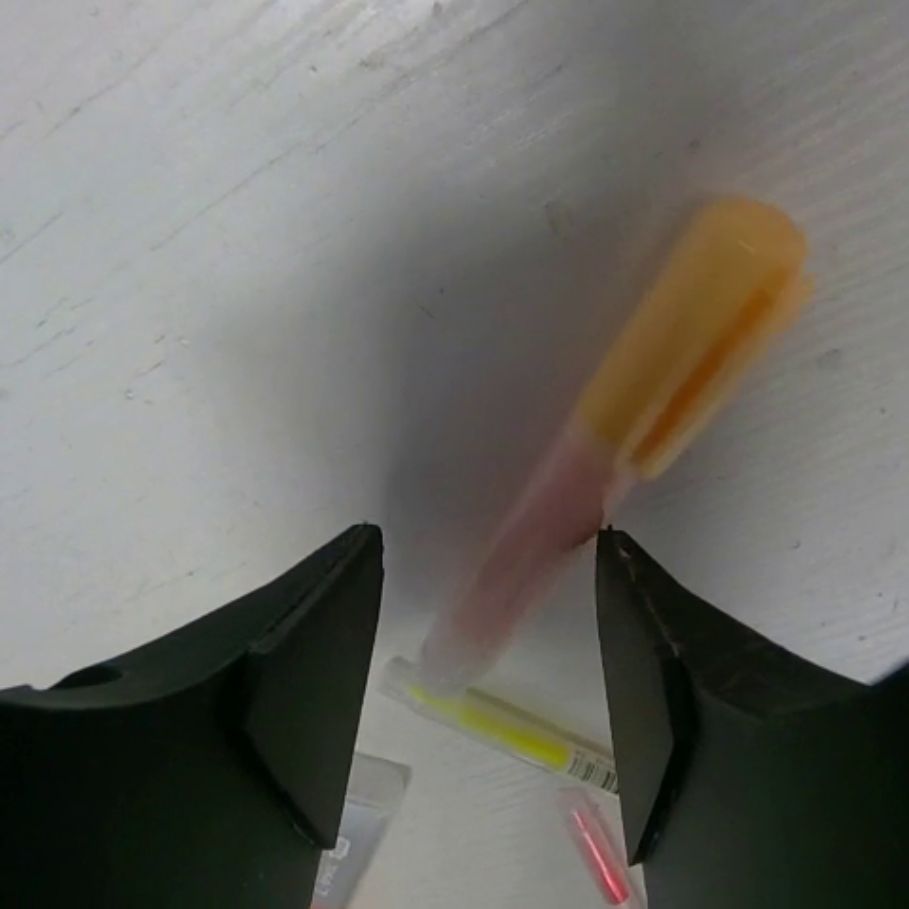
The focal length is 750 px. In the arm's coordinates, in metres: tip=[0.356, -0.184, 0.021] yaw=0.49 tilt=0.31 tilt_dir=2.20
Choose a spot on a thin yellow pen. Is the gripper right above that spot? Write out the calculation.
Thin yellow pen: at (497, 722)
Where the gripper would land: (488, 522)
Error right in the picture ≈ 0.000 m
Error up in the picture ≈ -0.067 m
Picture right, in the arm's axes = (cos(yaw), sin(yaw)) = (cos(0.49), sin(0.49)) = (0.882, 0.471)
Picture up, in the arm's axes = (-sin(yaw), cos(yaw)) = (-0.471, 0.882)
Move = error right × picture right + error up × picture up = 0.000 × (0.882, 0.471) + (-0.067) × (-0.471, 0.882) = (0.032, -0.059) m
New position = tip + move = (0.356, -0.184) + (0.032, -0.059) = (0.388, -0.243) m
Length of the move = √(0.032² + (-0.059)²) = 0.067 m
Lined up (within 0.02 m)? 0.067 ≥ 0.02, so no
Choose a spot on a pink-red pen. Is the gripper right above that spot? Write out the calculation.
Pink-red pen: at (595, 853)
Where the gripper would land: (488, 522)
Error right in the picture ≈ 0.031 m
Error up in the picture ≈ -0.132 m
Picture right, in the arm's axes = (cos(yaw), sin(yaw)) = (cos(0.49), sin(0.49)) = (0.882, 0.471)
Picture up, in the arm's axes = (-sin(yaw), cos(yaw)) = (-0.471, 0.882)
Move = error right × picture right + error up × picture up = 0.031 × (0.882, 0.471) + (-0.132) × (-0.471, 0.882) = (0.090, -0.102) m
New position = tip + move = (0.356, -0.184) + (0.090, -0.102) = (0.446, -0.286) m
Length of the move = √(0.090² + (-0.102)²) = 0.136 m
Lined up (within 0.02 m)? 0.136 ≥ 0.02, so no
